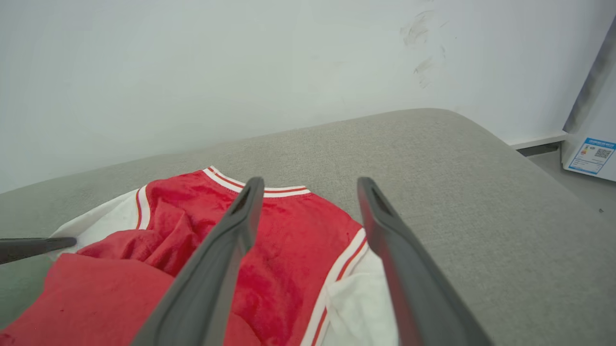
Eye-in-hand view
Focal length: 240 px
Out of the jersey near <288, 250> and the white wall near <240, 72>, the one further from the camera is the white wall.
